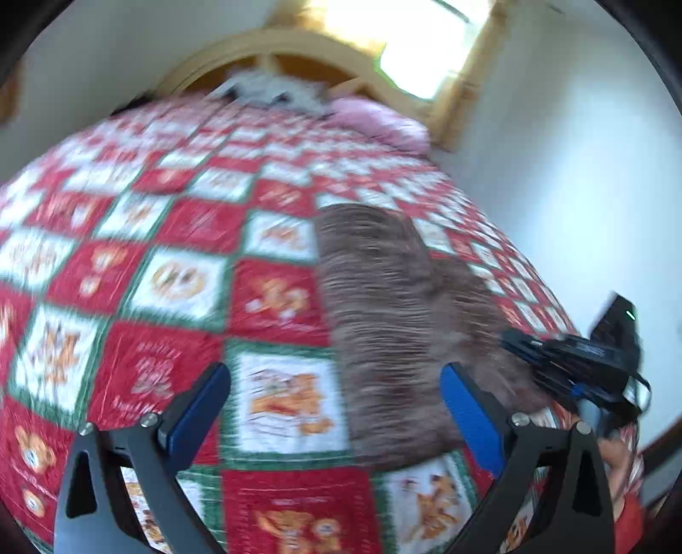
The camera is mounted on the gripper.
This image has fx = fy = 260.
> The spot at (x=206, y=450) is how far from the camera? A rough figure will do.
approximately 11 centimetres
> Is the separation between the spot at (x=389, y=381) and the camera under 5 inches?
nope
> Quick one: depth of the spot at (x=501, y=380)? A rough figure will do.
approximately 22 centimetres
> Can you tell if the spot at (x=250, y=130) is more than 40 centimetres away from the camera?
yep
